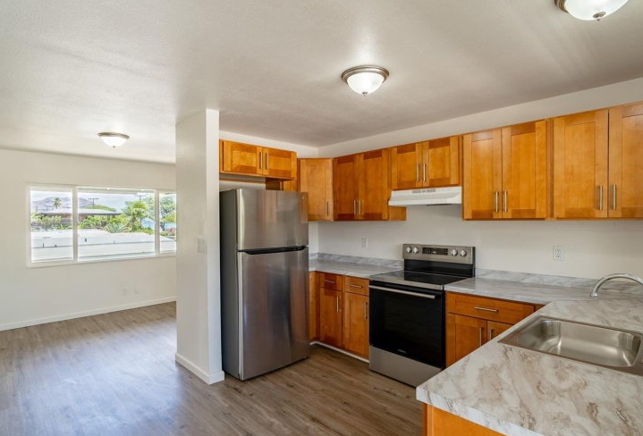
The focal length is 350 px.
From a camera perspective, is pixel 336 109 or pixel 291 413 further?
pixel 336 109

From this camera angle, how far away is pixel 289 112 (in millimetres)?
3227

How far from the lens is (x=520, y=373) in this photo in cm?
126

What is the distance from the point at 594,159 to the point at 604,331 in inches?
50.7

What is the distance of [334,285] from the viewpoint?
384 cm

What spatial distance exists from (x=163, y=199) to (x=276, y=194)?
387 centimetres

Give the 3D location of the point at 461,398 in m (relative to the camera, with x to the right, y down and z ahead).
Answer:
(0.45, 0.58, 1.08)

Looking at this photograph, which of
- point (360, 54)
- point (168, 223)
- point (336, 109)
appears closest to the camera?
point (360, 54)

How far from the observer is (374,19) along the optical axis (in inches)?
69.4

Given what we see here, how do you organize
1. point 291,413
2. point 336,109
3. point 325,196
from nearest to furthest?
1. point 291,413
2. point 336,109
3. point 325,196

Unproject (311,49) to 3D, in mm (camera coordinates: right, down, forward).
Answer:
(-58, -992, 2062)

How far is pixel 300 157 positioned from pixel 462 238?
237 cm

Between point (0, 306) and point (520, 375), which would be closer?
point (520, 375)

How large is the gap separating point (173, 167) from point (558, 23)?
20.3 ft

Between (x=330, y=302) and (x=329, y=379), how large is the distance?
87cm

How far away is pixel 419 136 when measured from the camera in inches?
149

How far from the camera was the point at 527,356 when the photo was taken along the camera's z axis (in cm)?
140

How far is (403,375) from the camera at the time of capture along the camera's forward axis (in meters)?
3.12

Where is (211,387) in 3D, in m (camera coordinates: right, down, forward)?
(-1.01, 1.55, 3.12)

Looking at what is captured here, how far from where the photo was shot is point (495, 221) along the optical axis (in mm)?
3207

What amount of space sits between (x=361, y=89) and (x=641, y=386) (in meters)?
2.06

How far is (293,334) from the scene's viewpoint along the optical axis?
3571 millimetres

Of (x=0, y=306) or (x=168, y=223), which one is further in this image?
(x=168, y=223)
